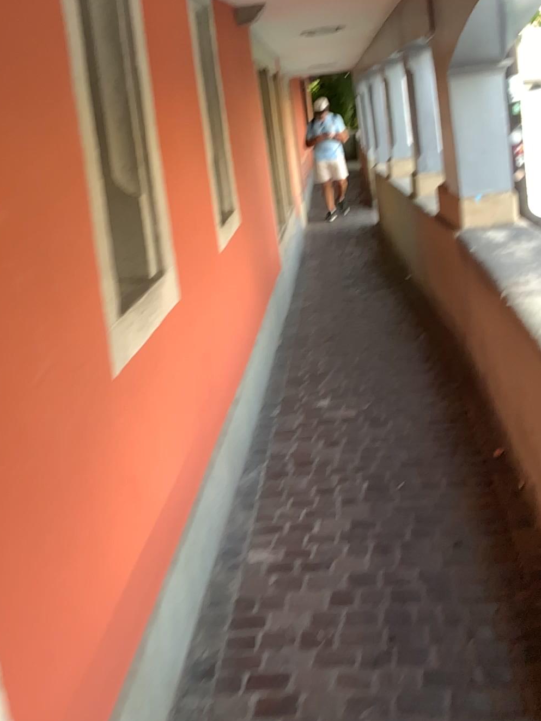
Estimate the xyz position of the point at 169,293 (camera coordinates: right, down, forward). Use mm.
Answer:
(-321, -213, 2789)

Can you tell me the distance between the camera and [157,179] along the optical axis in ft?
9.01

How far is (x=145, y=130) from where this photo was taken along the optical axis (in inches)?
107

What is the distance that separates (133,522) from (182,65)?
1.84 metres

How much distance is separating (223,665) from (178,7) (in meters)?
2.28

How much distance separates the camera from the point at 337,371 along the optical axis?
4.84m

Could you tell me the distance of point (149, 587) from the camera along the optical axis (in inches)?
88.0

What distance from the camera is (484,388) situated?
12.7ft

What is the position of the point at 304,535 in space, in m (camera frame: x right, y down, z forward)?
(0.12, 0.60, 3.06)

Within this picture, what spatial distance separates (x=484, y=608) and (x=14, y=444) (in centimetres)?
154

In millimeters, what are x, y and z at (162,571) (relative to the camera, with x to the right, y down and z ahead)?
(-289, 560, 2359)

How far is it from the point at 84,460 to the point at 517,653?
1.23 m

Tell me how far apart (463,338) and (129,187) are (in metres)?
2.29

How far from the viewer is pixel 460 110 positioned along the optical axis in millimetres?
4856

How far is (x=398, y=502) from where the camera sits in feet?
10.6

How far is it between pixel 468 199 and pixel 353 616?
9.86 ft

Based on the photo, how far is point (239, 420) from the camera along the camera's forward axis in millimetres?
3918

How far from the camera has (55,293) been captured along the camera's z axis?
1.73 m
